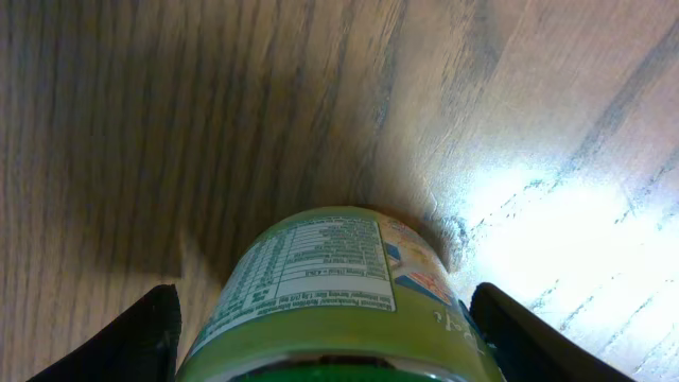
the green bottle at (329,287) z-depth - 0.07 m
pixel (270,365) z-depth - 0.06 m
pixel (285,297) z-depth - 0.07 m
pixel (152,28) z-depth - 0.09 m
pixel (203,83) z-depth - 0.09 m
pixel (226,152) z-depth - 0.10 m
